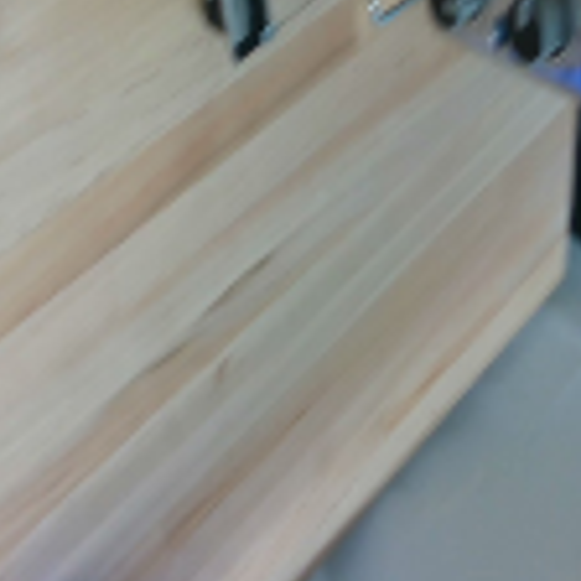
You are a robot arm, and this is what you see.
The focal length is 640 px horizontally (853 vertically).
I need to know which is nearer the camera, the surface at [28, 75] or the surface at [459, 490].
the surface at [28, 75]
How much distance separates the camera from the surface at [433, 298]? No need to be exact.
Roughly 627 mm.
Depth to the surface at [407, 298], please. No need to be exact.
601 mm or so.
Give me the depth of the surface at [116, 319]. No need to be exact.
I'd estimate 418 mm.
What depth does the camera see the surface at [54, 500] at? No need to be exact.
Maybe 437 mm.
